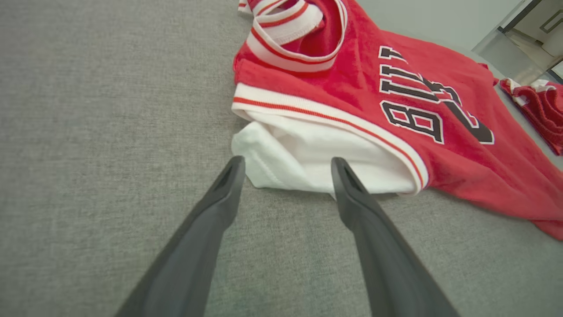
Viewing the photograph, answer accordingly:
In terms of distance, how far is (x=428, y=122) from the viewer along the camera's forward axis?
20.4 cm

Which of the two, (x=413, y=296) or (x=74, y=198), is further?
(x=74, y=198)

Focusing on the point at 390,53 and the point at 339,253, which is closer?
the point at 339,253

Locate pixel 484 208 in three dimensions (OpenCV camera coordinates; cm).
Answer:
(18.9, 5.3, 19.2)

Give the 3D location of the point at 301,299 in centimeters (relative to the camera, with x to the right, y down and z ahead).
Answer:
(1.1, 8.0, 11.5)

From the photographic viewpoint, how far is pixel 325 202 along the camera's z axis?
5.68 inches

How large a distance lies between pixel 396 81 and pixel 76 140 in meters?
0.247

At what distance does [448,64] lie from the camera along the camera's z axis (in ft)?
0.983

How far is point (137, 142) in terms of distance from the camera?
12.5 cm

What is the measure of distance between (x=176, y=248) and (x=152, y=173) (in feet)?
0.245

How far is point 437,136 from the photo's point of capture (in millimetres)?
206

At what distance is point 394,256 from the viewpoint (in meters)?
0.060

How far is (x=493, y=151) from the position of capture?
22.2 centimetres

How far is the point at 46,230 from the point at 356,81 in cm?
21.9

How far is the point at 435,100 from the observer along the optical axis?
200 millimetres

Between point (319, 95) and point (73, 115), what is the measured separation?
151mm

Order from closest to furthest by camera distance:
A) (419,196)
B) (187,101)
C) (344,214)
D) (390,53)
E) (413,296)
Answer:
(413,296) < (344,214) < (187,101) < (419,196) < (390,53)

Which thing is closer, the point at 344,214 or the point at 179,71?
the point at 344,214

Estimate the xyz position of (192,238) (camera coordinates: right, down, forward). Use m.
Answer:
(-0.027, 0.026, 0.064)

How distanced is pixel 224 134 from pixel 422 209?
0.163 meters

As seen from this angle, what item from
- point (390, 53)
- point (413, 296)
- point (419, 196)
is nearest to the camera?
point (413, 296)

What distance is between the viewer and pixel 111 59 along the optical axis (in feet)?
0.495

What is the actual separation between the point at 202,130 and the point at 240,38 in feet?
0.389
